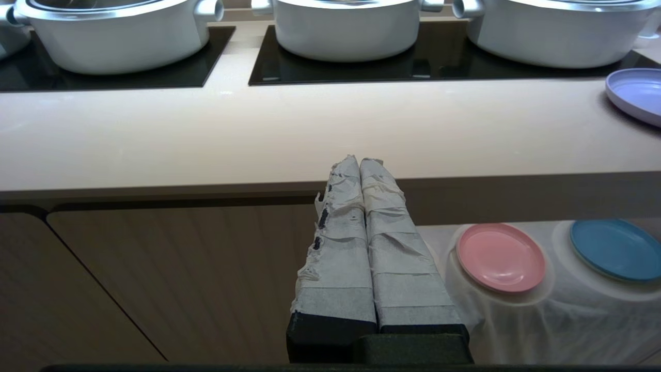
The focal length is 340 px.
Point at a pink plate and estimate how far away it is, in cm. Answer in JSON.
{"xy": [500, 257], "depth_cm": 81.7}
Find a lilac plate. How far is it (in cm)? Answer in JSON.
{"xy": [638, 93], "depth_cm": 56.9}
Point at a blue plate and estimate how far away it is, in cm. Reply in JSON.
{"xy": [615, 248], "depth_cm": 82.4}
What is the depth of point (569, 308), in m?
0.750
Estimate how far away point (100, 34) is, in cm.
59.5
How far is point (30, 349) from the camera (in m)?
0.734
